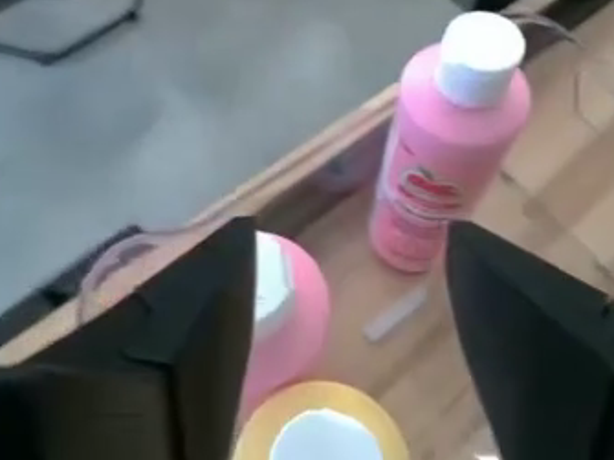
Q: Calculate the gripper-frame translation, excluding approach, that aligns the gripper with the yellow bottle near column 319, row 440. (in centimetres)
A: Left by 0.5 cm; down by 5.5 cm.
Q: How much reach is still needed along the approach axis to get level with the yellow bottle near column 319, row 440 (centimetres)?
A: Around 1.0 cm.
